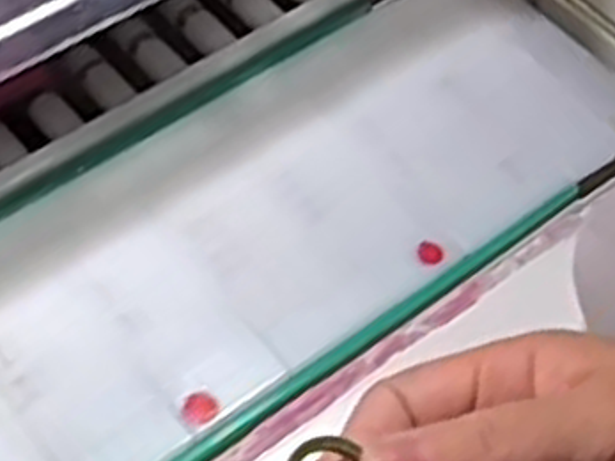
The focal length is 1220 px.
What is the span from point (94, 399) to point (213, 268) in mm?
60

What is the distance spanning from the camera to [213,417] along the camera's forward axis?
0.39 metres

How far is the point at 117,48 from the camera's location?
49.5 centimetres

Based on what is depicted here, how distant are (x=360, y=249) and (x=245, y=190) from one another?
1.79 inches

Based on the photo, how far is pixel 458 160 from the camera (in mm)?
445

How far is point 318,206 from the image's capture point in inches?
17.03

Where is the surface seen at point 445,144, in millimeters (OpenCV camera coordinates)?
(51, -31, 448)

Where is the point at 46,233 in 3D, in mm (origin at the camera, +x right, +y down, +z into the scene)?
(-88, 1, 432)

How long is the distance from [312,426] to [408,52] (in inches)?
6.15

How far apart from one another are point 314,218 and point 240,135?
4.4 centimetres

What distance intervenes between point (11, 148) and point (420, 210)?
6.10 inches

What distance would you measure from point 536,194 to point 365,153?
0.209ft

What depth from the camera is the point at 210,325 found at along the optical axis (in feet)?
1.35

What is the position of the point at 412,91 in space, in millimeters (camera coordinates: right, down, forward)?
(40, -52, 457)

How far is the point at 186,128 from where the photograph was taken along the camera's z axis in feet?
1.50

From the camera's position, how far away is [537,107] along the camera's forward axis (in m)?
0.46

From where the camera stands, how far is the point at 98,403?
39.4 cm

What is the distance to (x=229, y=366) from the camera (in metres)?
0.40
